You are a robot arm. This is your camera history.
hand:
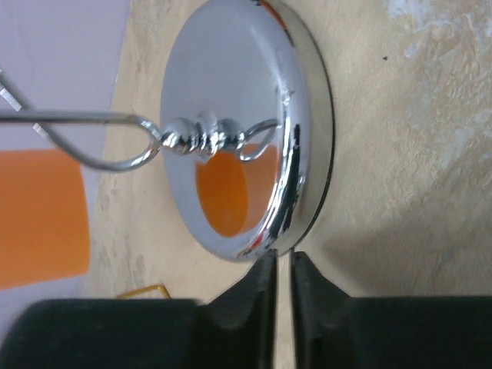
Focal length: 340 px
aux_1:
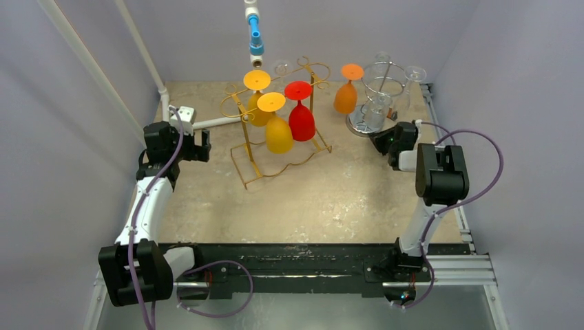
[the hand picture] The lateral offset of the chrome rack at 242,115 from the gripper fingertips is 0.020 m left.
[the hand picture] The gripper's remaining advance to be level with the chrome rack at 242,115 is 0.049 m.
